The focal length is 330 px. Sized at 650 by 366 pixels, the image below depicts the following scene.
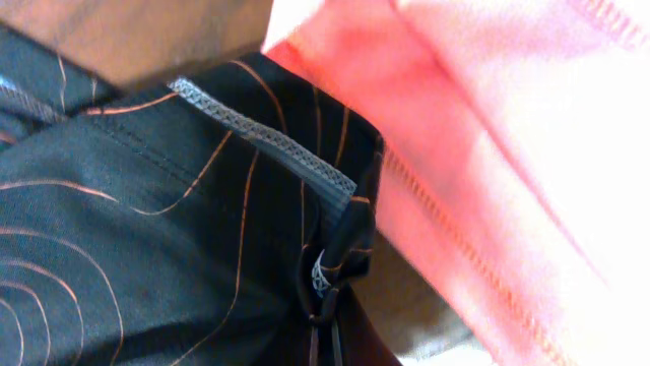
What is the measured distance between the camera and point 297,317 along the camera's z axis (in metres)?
0.071

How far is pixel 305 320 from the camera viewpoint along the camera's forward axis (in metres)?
0.069

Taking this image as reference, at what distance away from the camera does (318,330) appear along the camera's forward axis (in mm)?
66

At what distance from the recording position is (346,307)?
0.242 ft

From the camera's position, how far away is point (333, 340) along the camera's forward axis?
0.063m

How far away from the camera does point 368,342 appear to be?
0.061 meters
